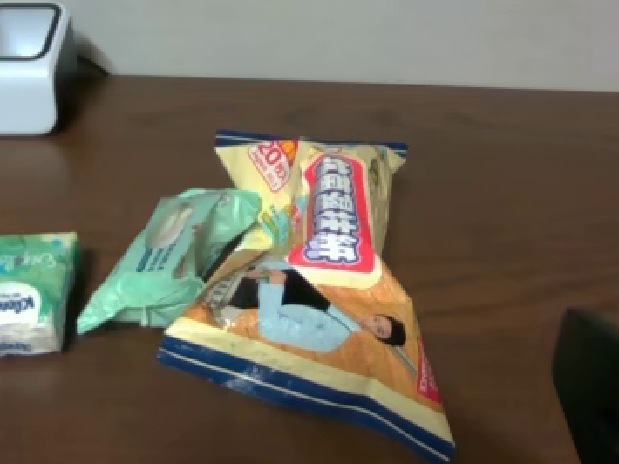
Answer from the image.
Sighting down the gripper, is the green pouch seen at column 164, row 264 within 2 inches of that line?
no
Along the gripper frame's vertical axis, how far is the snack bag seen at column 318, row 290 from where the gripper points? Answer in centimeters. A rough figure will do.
10 down
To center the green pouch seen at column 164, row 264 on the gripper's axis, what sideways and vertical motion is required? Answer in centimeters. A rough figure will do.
5 left / 11 down
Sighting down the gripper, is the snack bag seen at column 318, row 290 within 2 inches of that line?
no
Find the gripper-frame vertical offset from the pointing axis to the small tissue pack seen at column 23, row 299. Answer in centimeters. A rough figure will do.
11 down
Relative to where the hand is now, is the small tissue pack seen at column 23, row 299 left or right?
left
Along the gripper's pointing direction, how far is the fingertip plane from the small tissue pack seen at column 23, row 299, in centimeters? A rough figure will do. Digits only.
16
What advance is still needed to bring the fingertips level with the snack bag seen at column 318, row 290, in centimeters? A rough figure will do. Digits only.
16
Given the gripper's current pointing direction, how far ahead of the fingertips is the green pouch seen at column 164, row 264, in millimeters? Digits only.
185
